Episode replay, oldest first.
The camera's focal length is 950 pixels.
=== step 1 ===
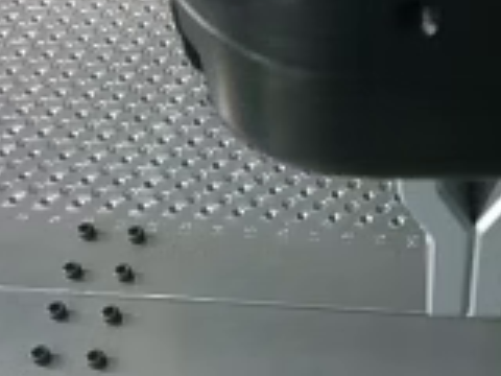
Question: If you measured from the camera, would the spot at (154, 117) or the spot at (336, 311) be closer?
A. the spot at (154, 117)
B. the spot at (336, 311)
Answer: B

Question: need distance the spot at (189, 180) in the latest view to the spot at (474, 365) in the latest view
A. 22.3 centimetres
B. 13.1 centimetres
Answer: A

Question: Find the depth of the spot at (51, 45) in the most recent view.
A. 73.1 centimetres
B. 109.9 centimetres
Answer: A

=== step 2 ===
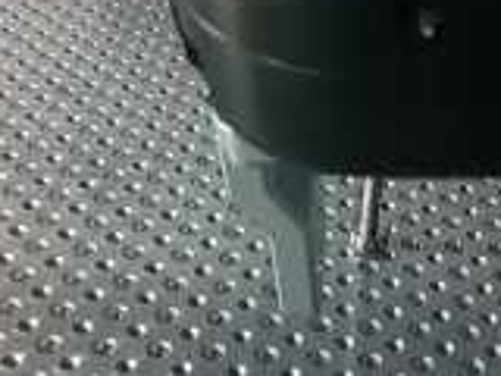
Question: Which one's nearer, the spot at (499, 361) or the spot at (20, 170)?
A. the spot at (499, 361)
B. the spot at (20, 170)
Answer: A

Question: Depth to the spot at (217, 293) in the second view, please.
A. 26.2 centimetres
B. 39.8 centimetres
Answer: B

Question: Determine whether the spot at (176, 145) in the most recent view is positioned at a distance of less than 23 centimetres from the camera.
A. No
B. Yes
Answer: A

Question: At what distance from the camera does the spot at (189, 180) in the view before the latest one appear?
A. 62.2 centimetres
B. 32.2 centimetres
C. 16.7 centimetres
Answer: A

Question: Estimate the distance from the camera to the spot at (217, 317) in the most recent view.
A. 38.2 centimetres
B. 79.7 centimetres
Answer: A

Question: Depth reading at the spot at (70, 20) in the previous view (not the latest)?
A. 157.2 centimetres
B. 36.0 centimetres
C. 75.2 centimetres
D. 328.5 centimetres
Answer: C

